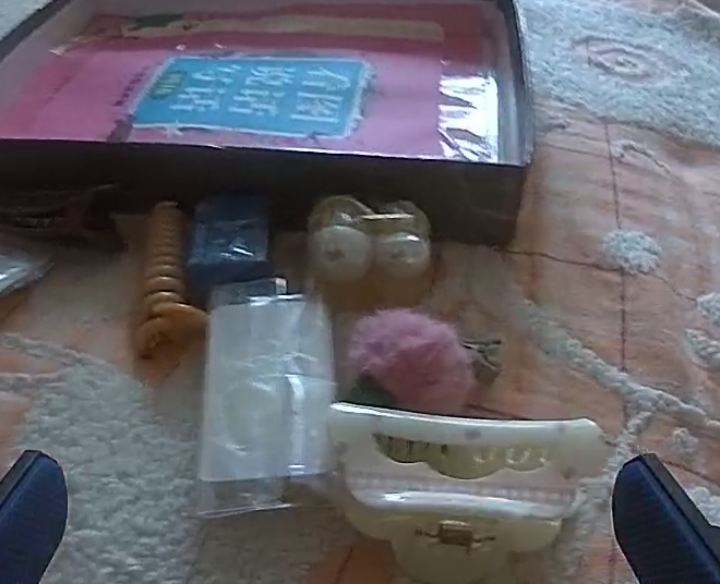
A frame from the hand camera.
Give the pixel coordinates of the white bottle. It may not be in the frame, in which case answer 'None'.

None

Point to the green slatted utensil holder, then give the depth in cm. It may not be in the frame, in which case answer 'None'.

None

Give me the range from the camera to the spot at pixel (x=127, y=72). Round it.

~37 centimeters

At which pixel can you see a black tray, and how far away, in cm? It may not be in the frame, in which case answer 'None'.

(x=239, y=178), 26 centimeters

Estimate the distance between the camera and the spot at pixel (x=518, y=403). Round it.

~21 centimeters

